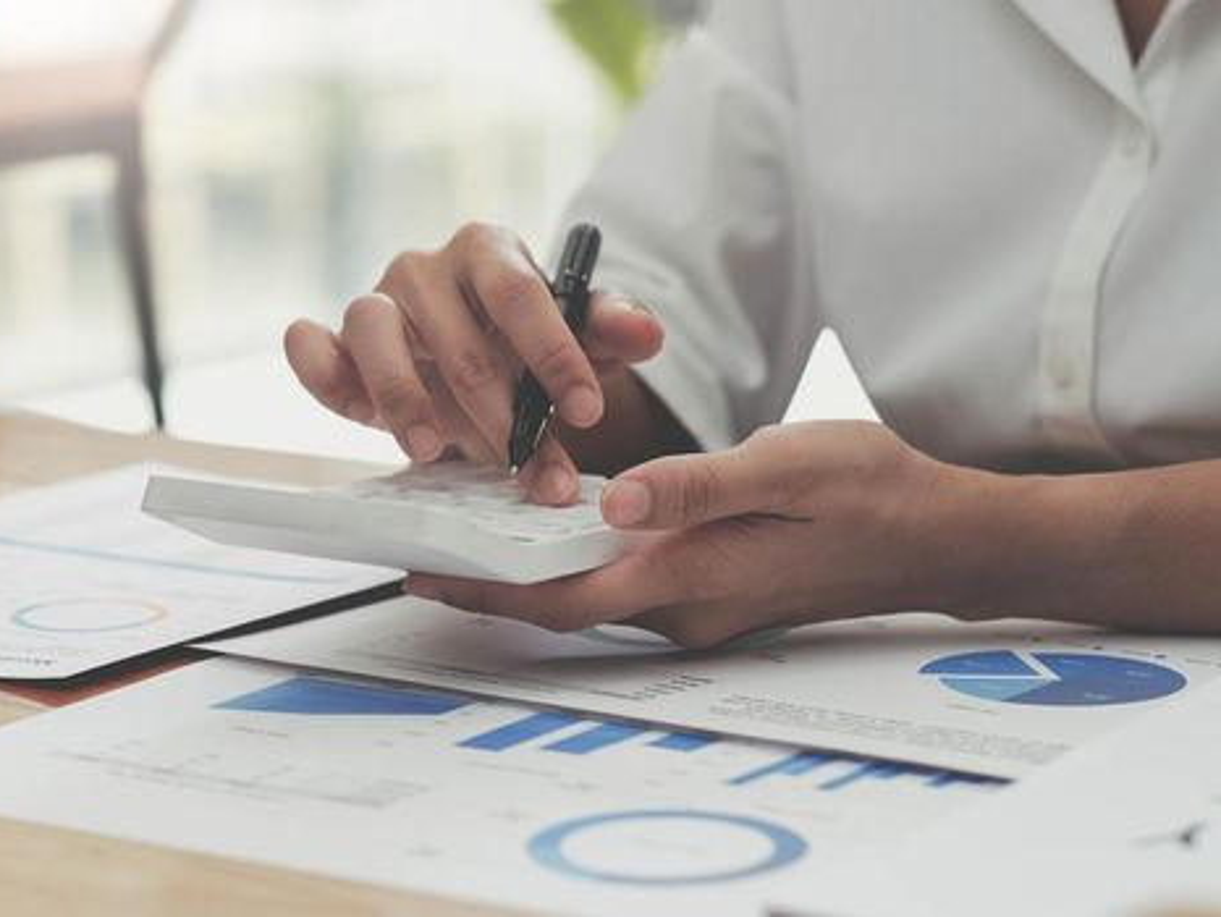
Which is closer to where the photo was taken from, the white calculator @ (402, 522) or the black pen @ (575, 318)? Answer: white calculator
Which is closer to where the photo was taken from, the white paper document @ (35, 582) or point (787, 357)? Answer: white paper document @ (35, 582)
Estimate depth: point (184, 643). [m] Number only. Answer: 1.283
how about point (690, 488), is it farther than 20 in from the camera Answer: yes
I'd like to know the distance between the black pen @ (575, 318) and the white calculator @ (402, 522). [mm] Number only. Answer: 213
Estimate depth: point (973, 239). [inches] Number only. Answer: 60.5
